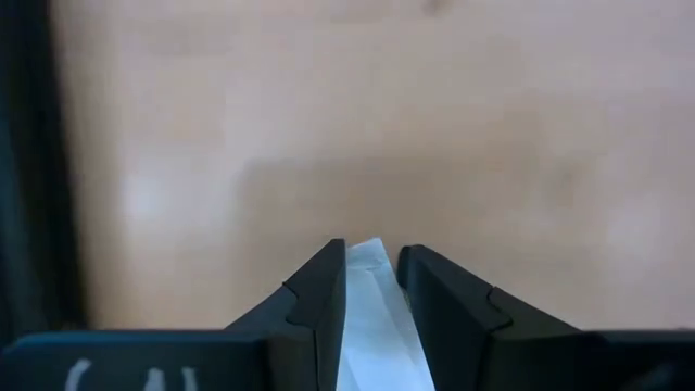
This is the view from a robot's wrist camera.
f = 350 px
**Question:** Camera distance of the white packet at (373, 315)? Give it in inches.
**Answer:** About 4.3 inches.

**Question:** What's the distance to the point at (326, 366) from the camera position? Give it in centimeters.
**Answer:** About 6.9 centimeters.

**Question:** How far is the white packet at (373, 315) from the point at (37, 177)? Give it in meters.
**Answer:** About 0.113 meters.

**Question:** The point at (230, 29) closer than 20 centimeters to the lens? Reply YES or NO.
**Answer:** YES.

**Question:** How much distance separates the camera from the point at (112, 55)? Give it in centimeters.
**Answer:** About 11.0 centimeters.

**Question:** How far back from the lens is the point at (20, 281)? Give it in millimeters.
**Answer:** About 111 millimeters.

